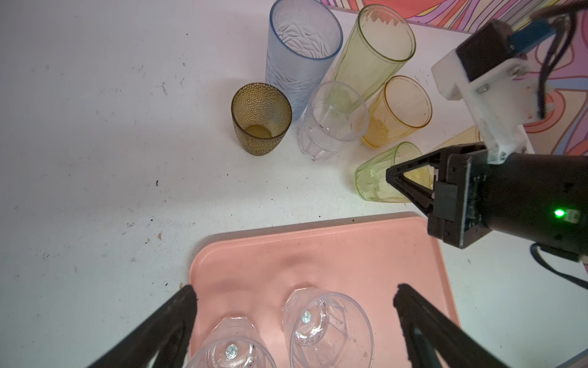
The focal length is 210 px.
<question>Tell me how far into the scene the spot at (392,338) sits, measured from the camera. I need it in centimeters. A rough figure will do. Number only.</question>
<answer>29</answer>
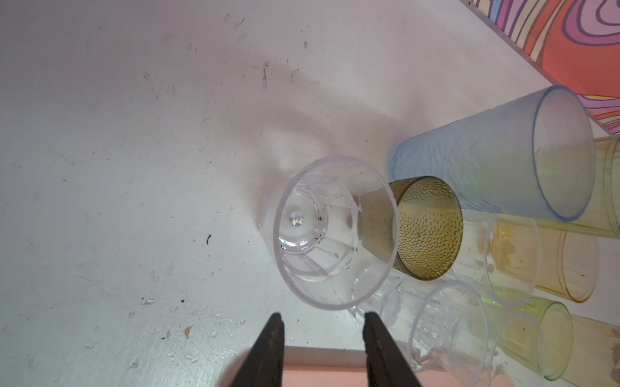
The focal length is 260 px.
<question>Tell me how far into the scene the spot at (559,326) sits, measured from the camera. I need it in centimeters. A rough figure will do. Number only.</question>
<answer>28</answer>
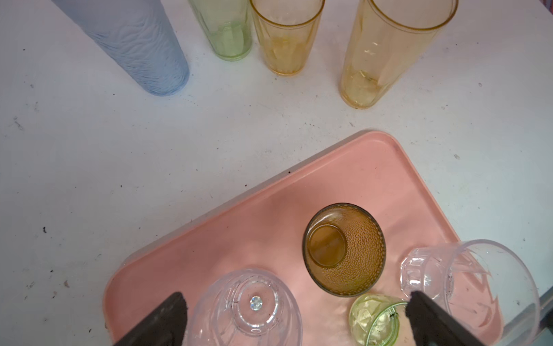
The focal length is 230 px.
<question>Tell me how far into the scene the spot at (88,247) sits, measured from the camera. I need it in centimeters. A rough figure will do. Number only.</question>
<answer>28</answer>
